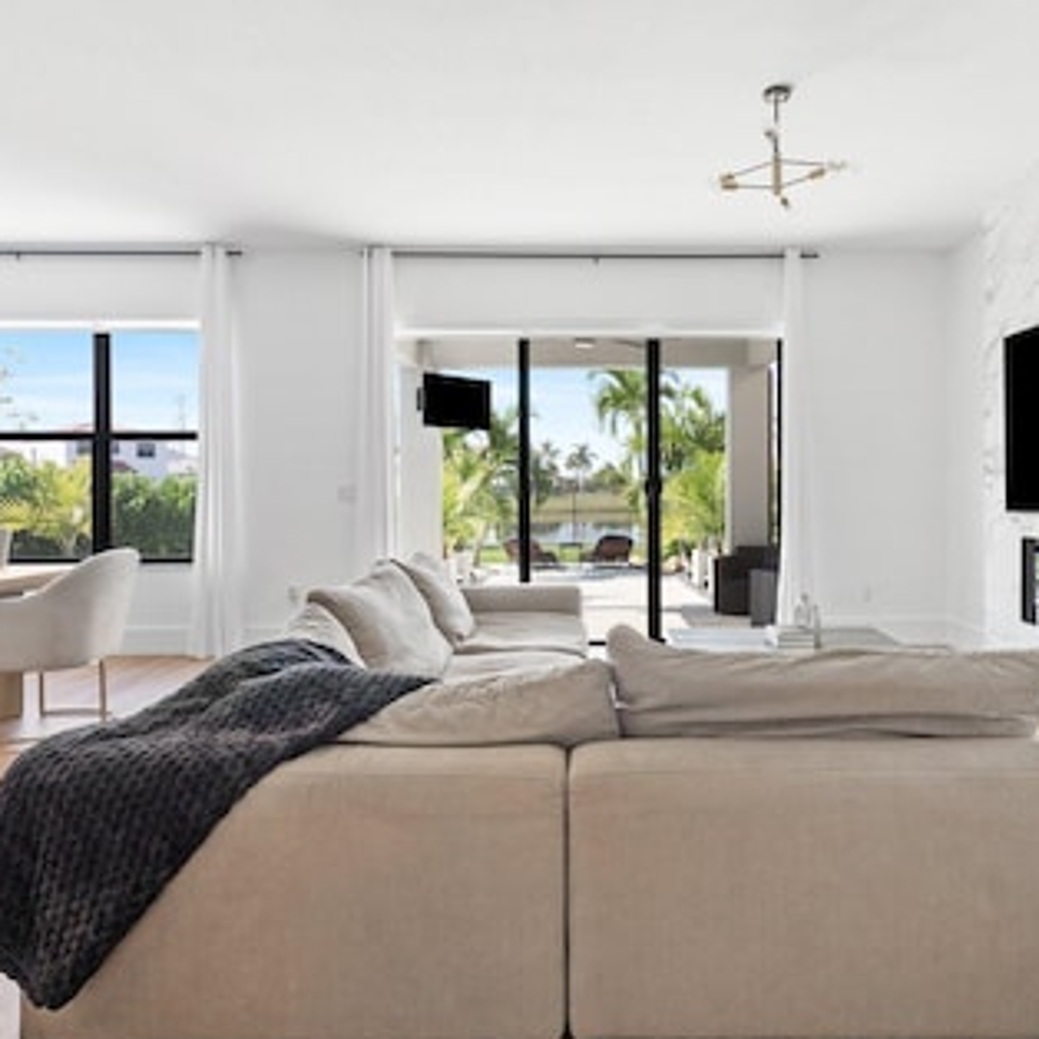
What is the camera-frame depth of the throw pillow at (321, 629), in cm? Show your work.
Edges: (286, 629), (365, 664)
Actual size across the view ≈ 27.9 cm
Size in pixels = √((365 - 286)² + (664 - 629)²) = 86 px
Focal length ≈ 1090 px
Depth = focal length · actual size / size in pixels = 1090 · 27.9 / 86 = 353.6 cm
